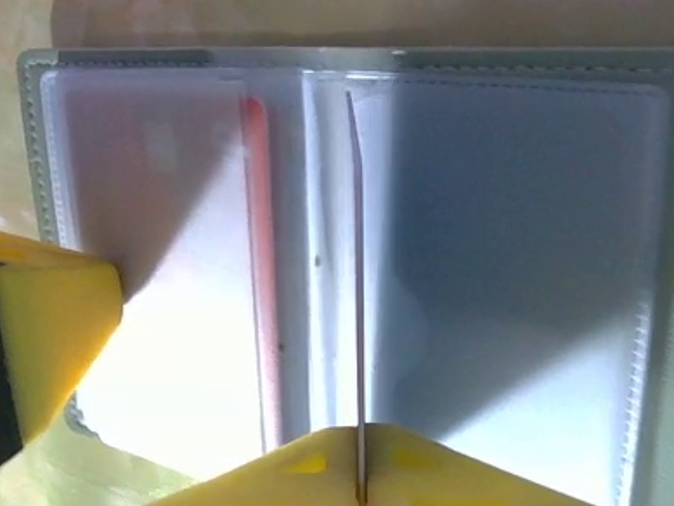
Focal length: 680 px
[request] For this image, determine the depth of the card holder at [517, 229]. I need it in mm. No need to be exact.
[reply] About 111mm
[request] For this image, determine the depth of pixel [45, 267]. I need it in mm. No need to be exact.
[reply] About 131mm
[request] For this image, determine the depth of the thin credit card at [357, 265]. I need it in mm. No need to be exact.
[reply] About 125mm
[request] For this image, determine the depth of pixel [156, 142]. I need it in mm. No need to be exact.
[reply] About 143mm
[request] For this image, determine the depth of pixel [376, 449]. I need it in mm. No need to be exact.
[reply] About 84mm
[request] For this image, determine the depth of pixel [456, 390]. I need it in mm. No need to be exact.
[reply] About 125mm
